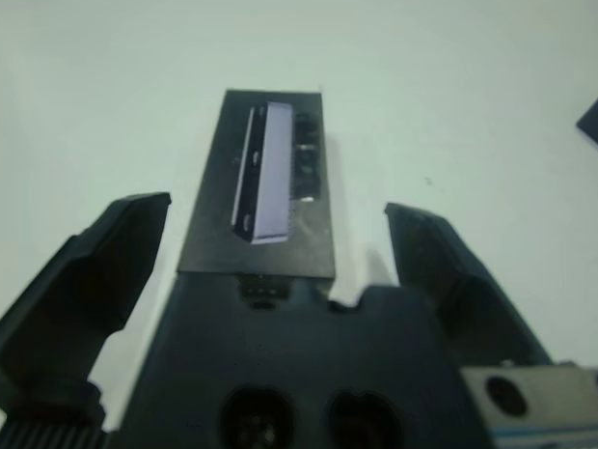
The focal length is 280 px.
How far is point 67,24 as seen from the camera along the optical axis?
25.7cm

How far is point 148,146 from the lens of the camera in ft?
0.536

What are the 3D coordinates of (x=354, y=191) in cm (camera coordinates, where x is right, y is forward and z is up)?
(2.9, 15.2, 1.7)

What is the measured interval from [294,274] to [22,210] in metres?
0.143

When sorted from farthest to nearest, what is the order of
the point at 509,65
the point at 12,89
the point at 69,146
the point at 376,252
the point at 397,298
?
the point at 509,65 > the point at 12,89 > the point at 69,146 > the point at 376,252 > the point at 397,298

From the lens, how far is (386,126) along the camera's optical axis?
0.186 m

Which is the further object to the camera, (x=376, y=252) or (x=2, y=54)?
(x=2, y=54)

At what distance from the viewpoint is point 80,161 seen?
15.3cm

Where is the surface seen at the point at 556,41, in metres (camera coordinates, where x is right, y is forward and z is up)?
(0.248, 0.280, 0.177)

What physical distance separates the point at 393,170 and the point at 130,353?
0.153 metres

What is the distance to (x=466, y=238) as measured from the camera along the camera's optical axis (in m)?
0.139

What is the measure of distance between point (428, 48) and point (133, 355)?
0.996 ft

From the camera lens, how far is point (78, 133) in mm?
167

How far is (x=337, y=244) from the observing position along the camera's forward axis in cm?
13.3

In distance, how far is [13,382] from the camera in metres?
0.045

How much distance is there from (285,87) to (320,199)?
123 millimetres

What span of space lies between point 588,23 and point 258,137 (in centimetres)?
43.8

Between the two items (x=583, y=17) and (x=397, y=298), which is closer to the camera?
(x=397, y=298)

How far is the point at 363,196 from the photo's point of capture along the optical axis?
5.94 inches

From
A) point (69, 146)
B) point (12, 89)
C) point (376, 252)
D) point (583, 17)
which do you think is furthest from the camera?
point (583, 17)

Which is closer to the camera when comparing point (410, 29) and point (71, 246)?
point (71, 246)

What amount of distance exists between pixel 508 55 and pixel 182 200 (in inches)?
11.58

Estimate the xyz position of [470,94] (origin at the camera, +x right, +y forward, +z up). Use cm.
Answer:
(12.2, 21.3, 9.3)
